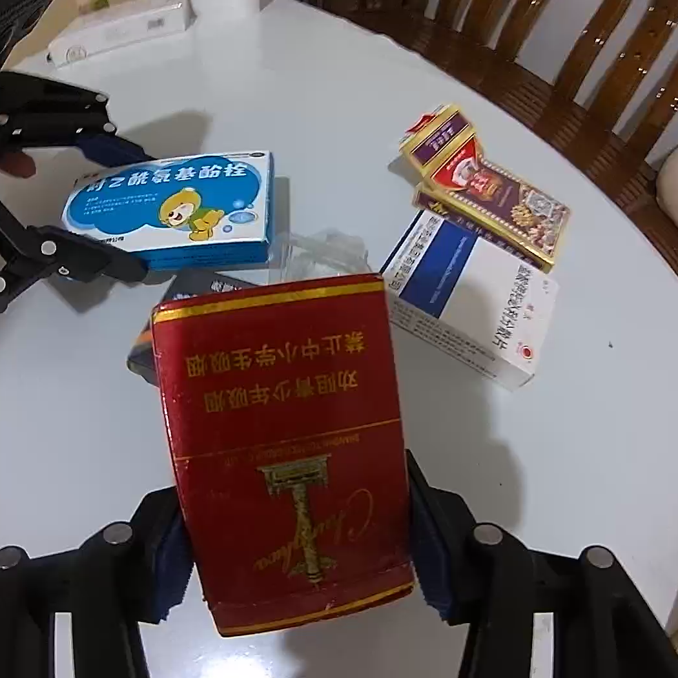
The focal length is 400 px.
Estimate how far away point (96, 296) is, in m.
0.193
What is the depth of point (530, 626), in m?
0.047
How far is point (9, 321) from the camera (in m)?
0.190
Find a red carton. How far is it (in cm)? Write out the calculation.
Location: (279, 393)
Edges: (175, 472), (402, 438)
Size in pixels = sqrt((402 - 175)^2 + (472 - 438)^2) = 230 px
Physical size ≈ 5.3 cm
Depth = focal length * physical size / size in pixels = 400 * 5.3 / 230 = 9.2 cm
